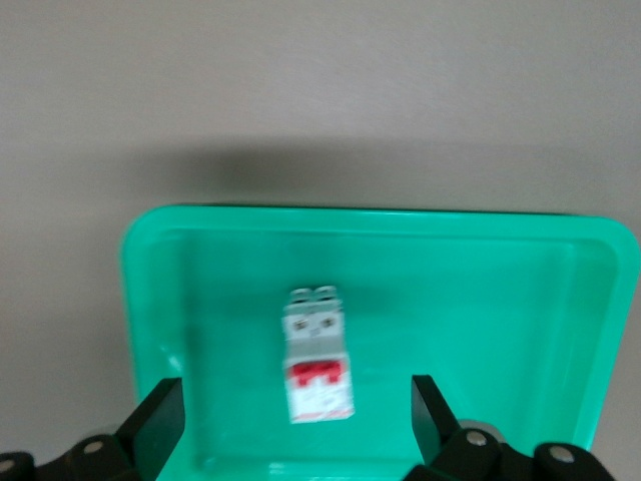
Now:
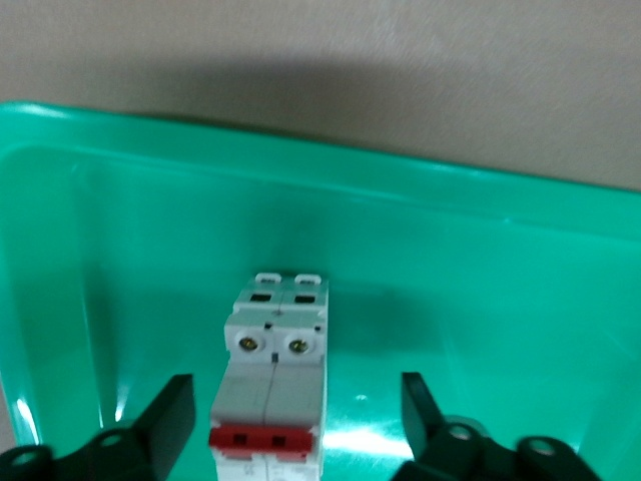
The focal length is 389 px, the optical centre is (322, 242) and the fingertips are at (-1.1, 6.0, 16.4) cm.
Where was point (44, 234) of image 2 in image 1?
[163, 279]
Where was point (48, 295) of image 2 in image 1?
[166, 317]
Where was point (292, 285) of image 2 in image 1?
[317, 293]
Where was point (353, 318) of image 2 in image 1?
[358, 305]
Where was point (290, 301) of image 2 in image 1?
[319, 300]
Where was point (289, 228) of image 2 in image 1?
[311, 259]
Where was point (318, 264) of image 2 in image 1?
[331, 278]
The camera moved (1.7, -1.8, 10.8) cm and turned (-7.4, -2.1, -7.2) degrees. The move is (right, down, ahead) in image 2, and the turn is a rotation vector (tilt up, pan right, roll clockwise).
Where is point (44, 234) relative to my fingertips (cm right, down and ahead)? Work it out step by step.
Same point in image 1: (163, 279)
Lens distortion: small
Without the rotation = (163, 279) rotated by (7.4, 2.1, 7.2) degrees = (179, 210)
Disparity in x = 179 − 44 = 135 px
Pixels from centre = 179 − 322 = -143 px
Depth = (focal length × move right − pixels from centre × move ahead) / disparity = (389 × 1.7 − (-143) × 10.8) / 135 = (661.3 − (-1544.4)) / 135 = 2205.7 / 135 = 16.3 cm
Right of the camera ≈ -11.8 cm
Down from the camera ≈ -0.3 cm
From the fingertips = (right, down, depth) − fingertips = (-11.8, -0.3, 16.3) − (-1.1, 6.0, 16.4) = (-10.7, -6.3, -0.1) cm
Between the fingers? no
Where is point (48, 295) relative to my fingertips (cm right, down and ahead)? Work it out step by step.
Same point in image 1: (166, 317)
Lens distortion: small
Without the rotation = (166, 317) rotated by (7.4, 2.1, 7.2) degrees = (179, 247)
Disparity in x = 179 − 48 = 131 px
Pixels from centre = 179 − 322 = -143 px
Depth = (focal length × move right − pixels from centre × move ahead) / disparity = (389 × 1.7 − (-143) × 10.8) / 131 = (661.3 − (-1544.4)) / 131 = 2205.7 / 131 = 16.8 cm
Right of the camera ≈ -12.0 cm
Down from the camera ≈ 2.3 cm
From the fingertips = (right, down, depth) − fingertips = (-12.0, 2.3, 16.8) − (-1.1, 6.0, 16.4) = (-10.9, -3.7, 0.4) cm
Between the fingers? no
